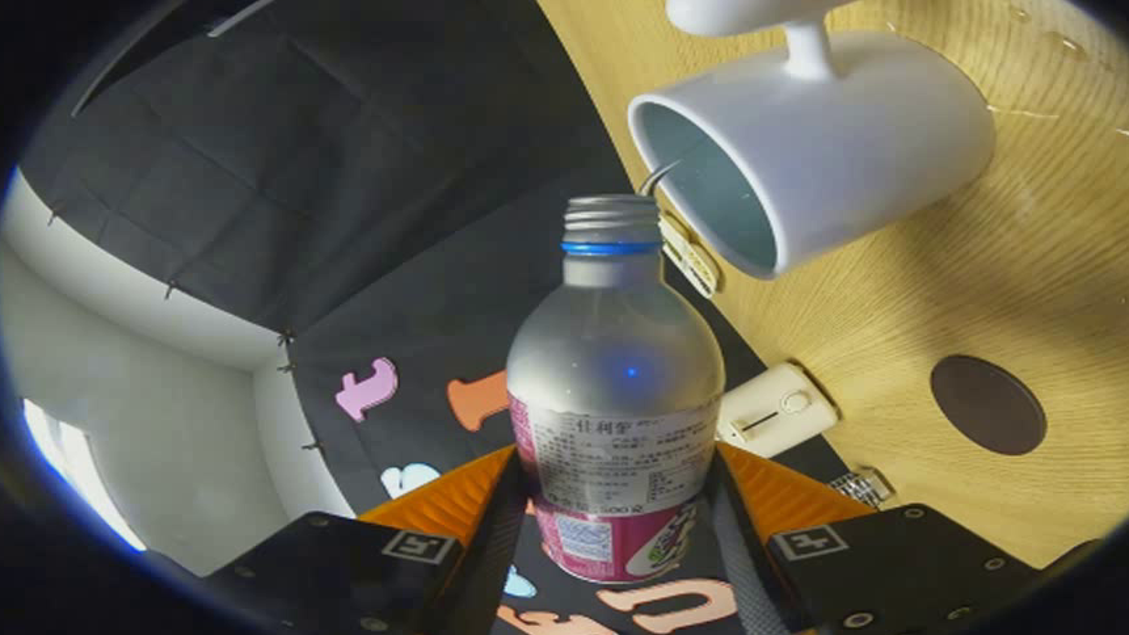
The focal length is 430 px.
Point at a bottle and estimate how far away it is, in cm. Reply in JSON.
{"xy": [618, 364], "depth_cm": 9.9}
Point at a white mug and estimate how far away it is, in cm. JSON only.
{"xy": [828, 134], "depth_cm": 7.9}
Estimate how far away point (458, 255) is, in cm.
108.8
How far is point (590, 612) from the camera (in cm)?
76.4
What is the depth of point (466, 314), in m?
1.050
